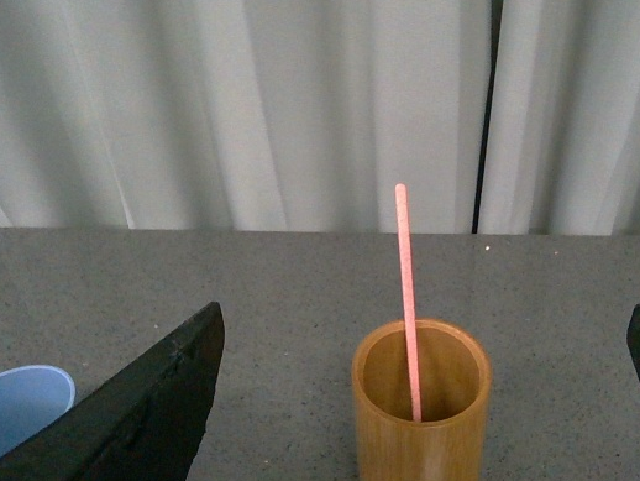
Tap the blue cup located at (22, 398) on its side nearest the pinkish-red chopstick located at (402, 197). Does it scoot left or right as the camera sees it? -> Left
Splitting the picture with one vertical line so the pinkish-red chopstick located at (402, 197) and the blue cup located at (22, 398) land on different sides, which side gets the blue cup located at (22, 398): right or left? -> Left
